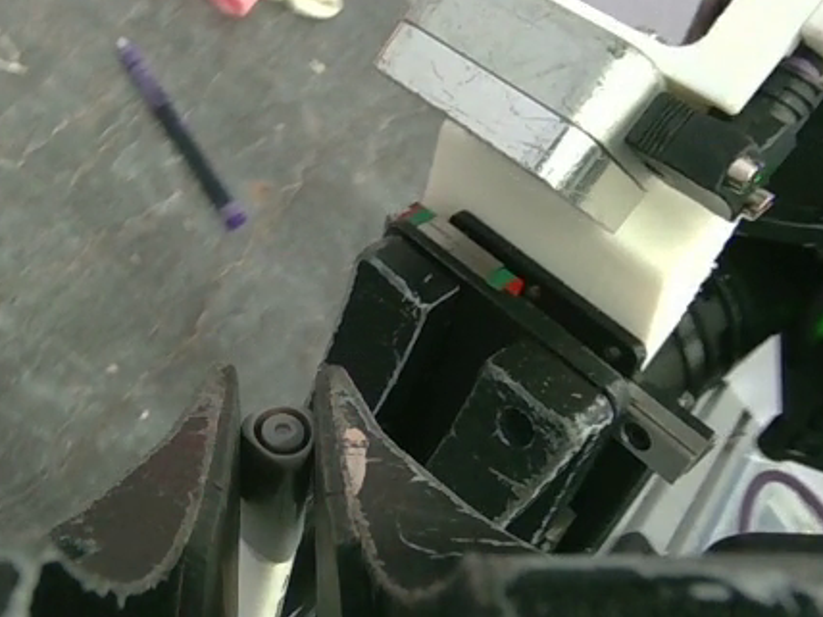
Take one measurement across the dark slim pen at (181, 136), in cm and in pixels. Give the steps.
Physical span ~ 12.0 cm
Endpoints: (119, 39), (238, 225)
Span in the image = sqrt((238 - 119)**2 + (225 - 39)**2) = 221 px
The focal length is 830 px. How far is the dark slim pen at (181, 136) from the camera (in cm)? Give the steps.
Depth = focal length * physical span / span in the image = 830 * 12.0 / 221 = 45.1 cm
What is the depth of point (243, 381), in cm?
39.3
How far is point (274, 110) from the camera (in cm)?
49.1
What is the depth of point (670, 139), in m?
0.12
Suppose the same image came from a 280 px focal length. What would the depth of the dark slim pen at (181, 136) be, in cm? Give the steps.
Depth = focal length * physical span / span in the image = 280 * 12.0 / 221 = 15.2 cm
